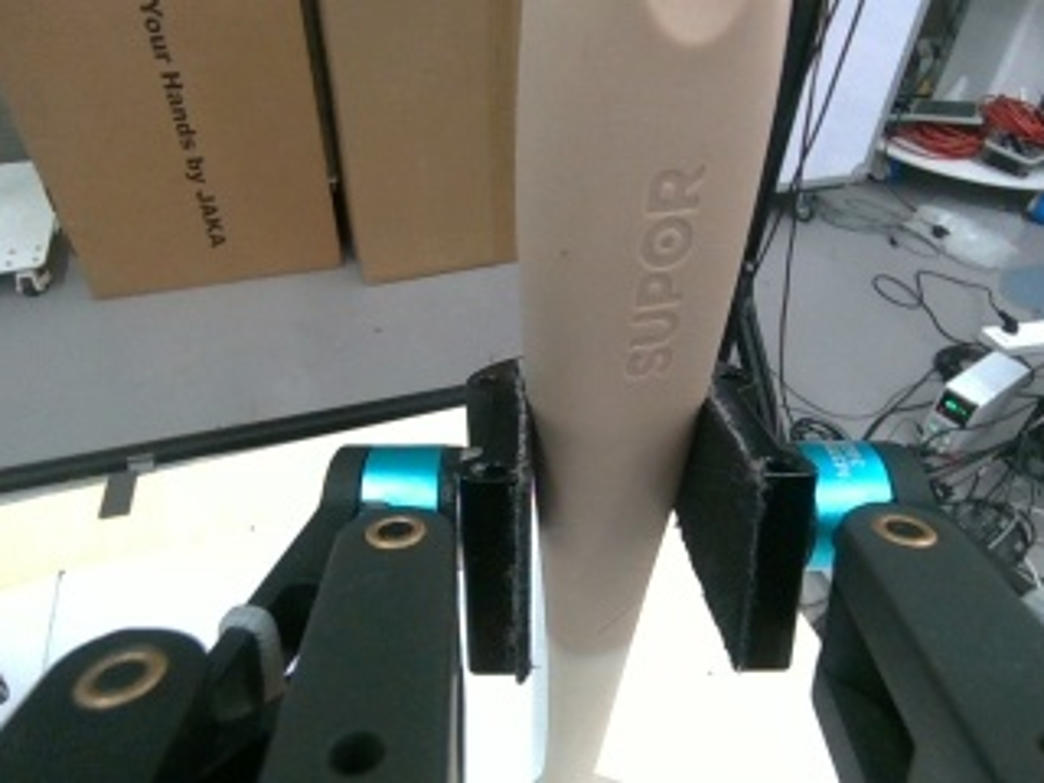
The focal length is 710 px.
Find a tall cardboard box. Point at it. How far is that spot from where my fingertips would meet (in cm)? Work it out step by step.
Where the fingertips would meet: pixel (587, 432), depth ≈ 11.2 cm
Tall cardboard box: pixel (158, 89), depth ≈ 151.7 cm
Forward = object depth - fingertip depth = 151.7 - 11.2 = 140.5 cm
Right of the fingertips ≈ -81.3 cm
Down from the fingertips ≈ -65.5 cm
Straight-line distance = sqrt(forward^2 + right^2 + down^2) = sqrt(140.5^2 + (-81.3)^2 + (-65.5)^2) = 175.0 cm
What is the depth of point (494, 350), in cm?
174.7
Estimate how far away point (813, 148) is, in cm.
223.5
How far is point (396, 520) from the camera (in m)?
0.07
